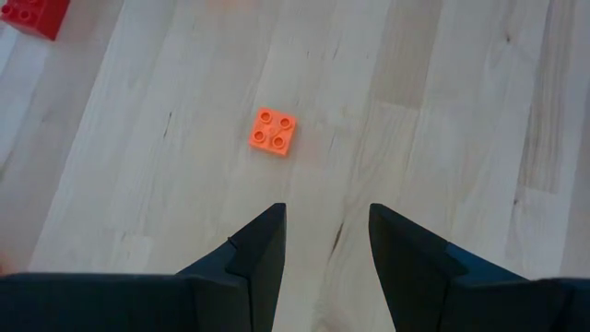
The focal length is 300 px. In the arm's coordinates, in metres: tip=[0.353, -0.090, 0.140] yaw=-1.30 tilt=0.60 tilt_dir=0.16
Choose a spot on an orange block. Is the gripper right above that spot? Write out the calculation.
Orange block: at (275, 124)
Spot straight below the gripper: (298, 233)
Offset right in the image ~ -0.020 m
Offset up in the image ~ 0.084 m
Image right, in the arm's axes = (cos(yaw), sin(yaw)) = (cos(-1.30), sin(-1.30)) = (0.267, -0.964)
Image up, in the arm's axes = (-sin(yaw), cos(yaw)) = (0.964, 0.267)
Move = offset right * image right + offset up * image up = -0.020 * (0.267, -0.964) + 0.084 * (0.964, 0.267) = (0.076, 0.042) m
New position = tip + move = (0.353, -0.090) + (0.076, 0.042) = (0.429, -0.048) m
Length of the move = sqrt(0.076**2 + 0.042**2) = 0.087 m
Lined up (within 0.02 m)? 0.087 >= 0.02, so no
